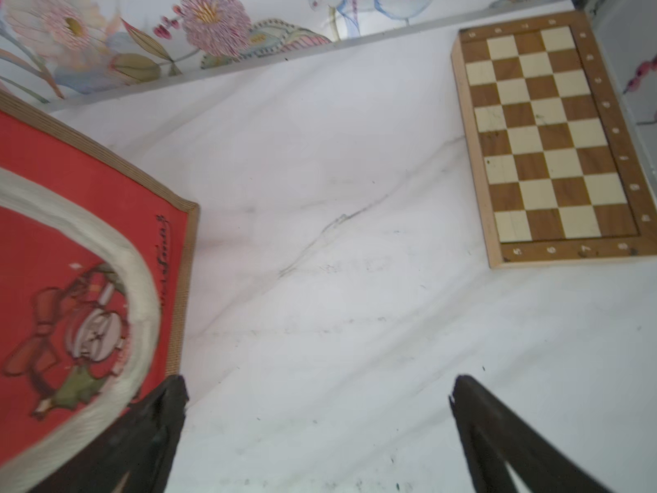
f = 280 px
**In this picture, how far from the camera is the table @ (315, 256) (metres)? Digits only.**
0.294

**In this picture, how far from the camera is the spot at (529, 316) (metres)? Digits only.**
0.257

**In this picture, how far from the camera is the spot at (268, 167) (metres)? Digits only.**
0.326

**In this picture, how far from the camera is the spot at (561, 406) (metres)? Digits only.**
0.239

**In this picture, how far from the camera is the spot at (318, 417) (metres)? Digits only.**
0.259

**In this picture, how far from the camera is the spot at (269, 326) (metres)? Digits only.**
0.283

